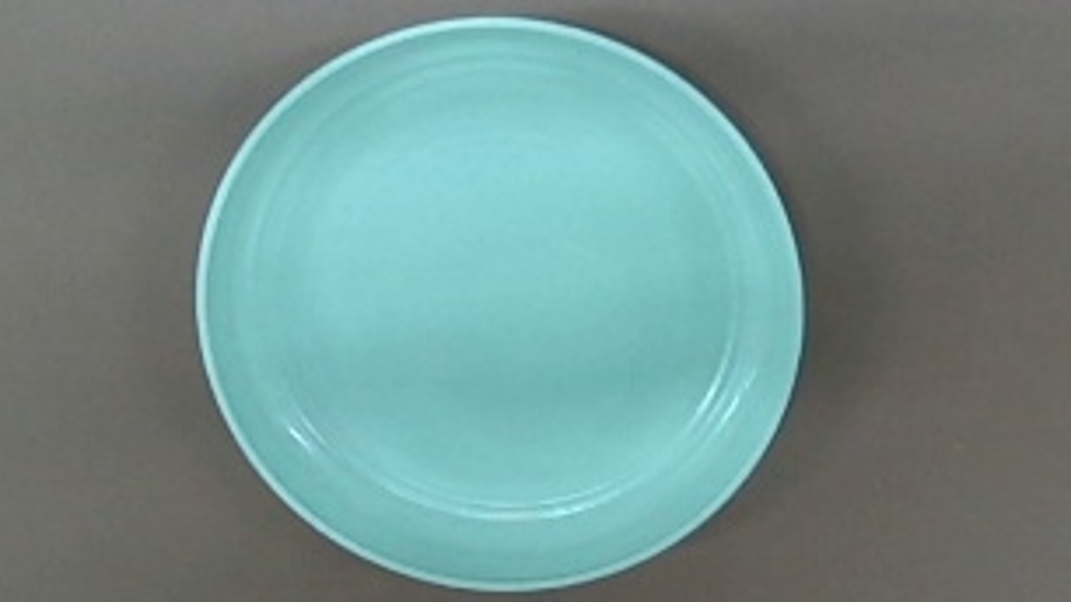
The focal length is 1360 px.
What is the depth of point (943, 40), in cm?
44.0
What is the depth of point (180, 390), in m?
0.477
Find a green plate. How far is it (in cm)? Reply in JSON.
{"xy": [505, 292], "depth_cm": 46.0}
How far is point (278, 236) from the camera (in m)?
0.449
